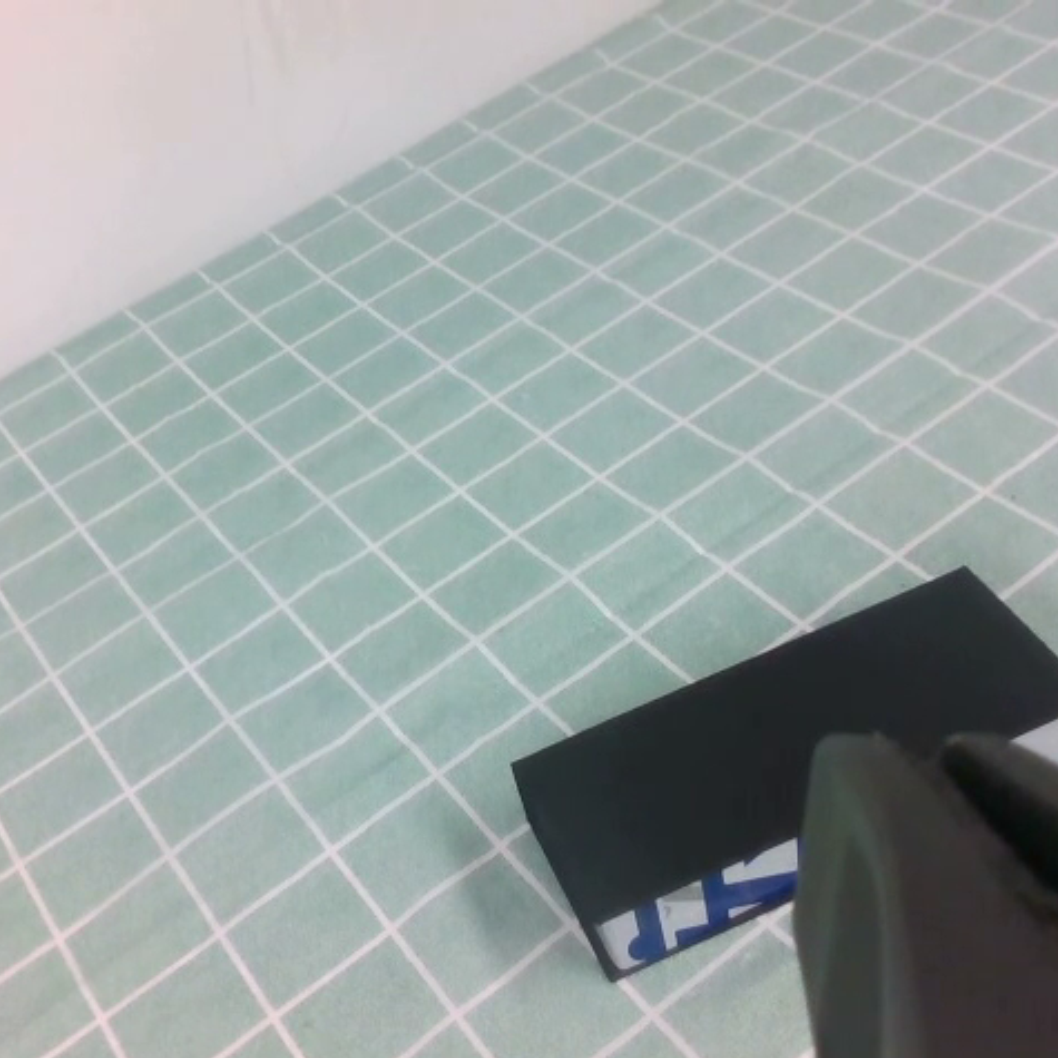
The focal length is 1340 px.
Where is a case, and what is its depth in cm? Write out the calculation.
Pixel: (785, 722)
Opposite edges: (558, 875), (1045, 648)
Apparent size = √((1045 − 558)² + (875 − 648)²) = 537 px
Physical size ≈ 16.5 cm
Distance = focal length × physical size / apparent size = 1340 × 16.5 / 537 = 41.2 cm
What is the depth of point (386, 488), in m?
0.59
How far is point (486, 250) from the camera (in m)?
0.70
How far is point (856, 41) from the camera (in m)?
0.75
